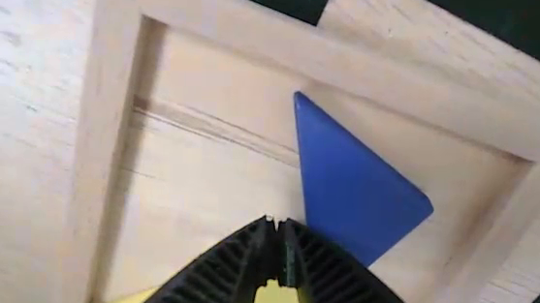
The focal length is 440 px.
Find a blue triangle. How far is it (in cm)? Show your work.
Location: (361, 203)
Edges: (306, 222), (368, 147)
Apparent size = sqrt((368 - 306)^2 + (222 - 147)^2) = 97 px
True size ≈ 2.8 cm
Distance = focal length * true size / apparent size = 440 * 2.8 / 97 = 12.7 cm
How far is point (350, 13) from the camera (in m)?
0.104
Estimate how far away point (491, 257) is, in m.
0.129
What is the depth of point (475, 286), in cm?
13.4
